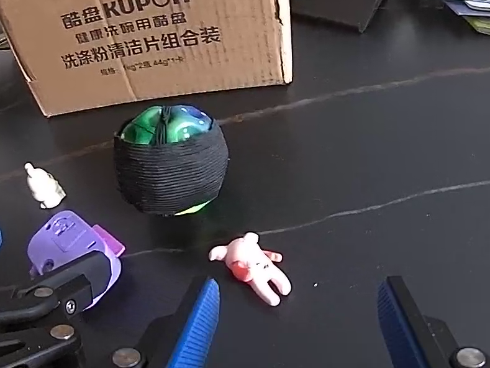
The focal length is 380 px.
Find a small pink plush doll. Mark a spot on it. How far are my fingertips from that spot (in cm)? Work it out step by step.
Where the fingertips would meet: at (300, 286), depth ≈ 12.9 cm
Small pink plush doll: at (243, 257), depth ≈ 17.4 cm
Ahead = object depth − fingertip depth = 17.4 − 12.9 = 4.5 cm
Right of the fingertips ≈ -2.6 cm
Down from the fingertips ≈ -0.1 cm
Distance = √(ahead² + right² + down²) = √(4.5² + (-2.6)² + (-0.1)²) = 5.2 cm
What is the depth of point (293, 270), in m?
0.186
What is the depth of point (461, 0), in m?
0.367
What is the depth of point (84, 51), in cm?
25.5
